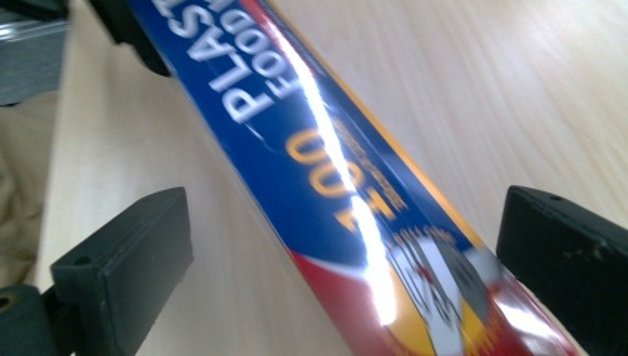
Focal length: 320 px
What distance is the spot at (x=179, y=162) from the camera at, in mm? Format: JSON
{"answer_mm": 244}
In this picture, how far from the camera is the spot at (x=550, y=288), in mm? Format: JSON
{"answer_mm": 77}
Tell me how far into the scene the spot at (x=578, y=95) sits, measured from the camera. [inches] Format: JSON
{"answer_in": 9.8}
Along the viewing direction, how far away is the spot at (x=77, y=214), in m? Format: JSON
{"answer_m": 0.233}
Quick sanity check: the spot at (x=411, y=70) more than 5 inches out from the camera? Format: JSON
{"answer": true}
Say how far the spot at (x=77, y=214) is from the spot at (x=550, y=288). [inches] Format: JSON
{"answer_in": 10.9}
